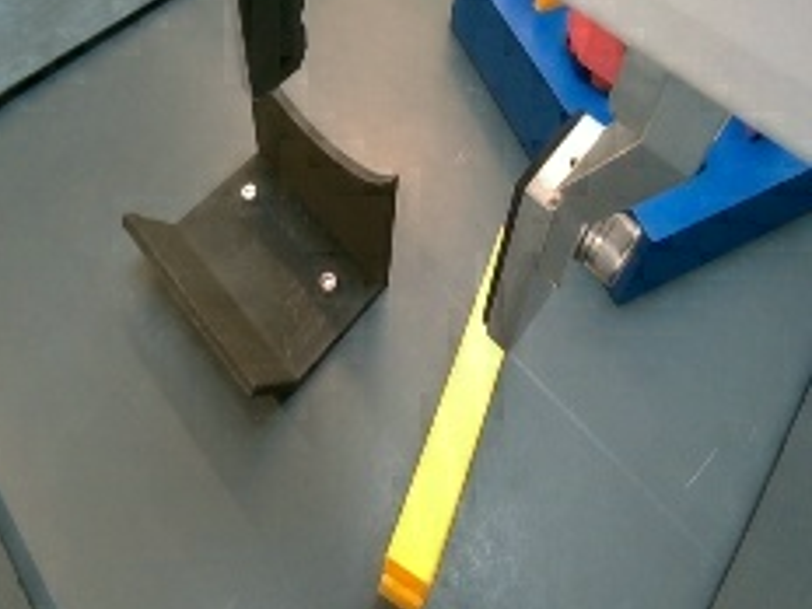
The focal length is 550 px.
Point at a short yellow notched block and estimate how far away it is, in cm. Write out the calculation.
Pixel: (411, 561)
Endpoints: (430, 423), (476, 438)
Apparent size = √((476 − 430)² + (438 − 423)²) = 48 px
Real size ≈ 2.1 cm
Distance from the camera = focal length × real size / apparent size = 550 × 2.1 / 48 = 24.1 cm
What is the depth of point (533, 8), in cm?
39.1
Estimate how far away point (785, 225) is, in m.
0.371
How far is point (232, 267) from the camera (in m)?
0.340
